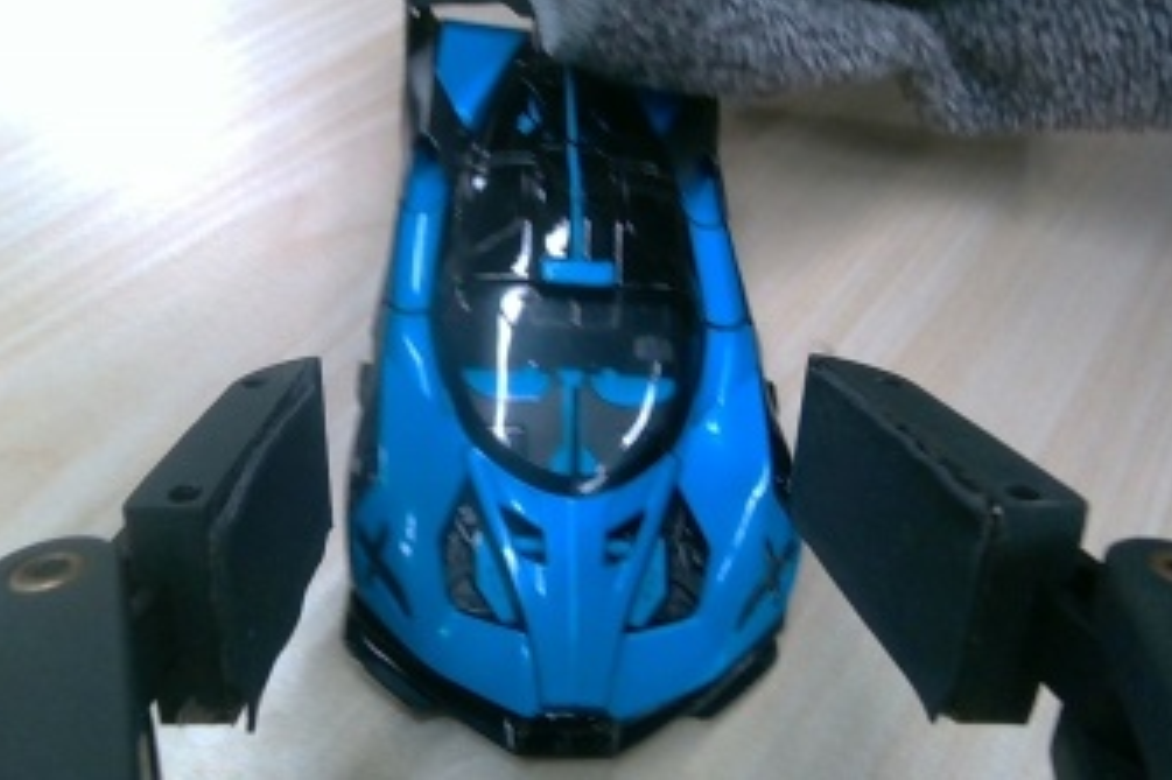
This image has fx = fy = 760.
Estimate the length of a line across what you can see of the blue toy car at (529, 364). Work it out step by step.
Real span: about 6.3 cm
Edge pixels: (375, 361), (759, 370)
Span in the image = sqrt((759 - 375)^2 + (370 - 361)^2) = 384 px
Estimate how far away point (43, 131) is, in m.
0.181
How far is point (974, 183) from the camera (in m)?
0.186
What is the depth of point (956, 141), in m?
0.194
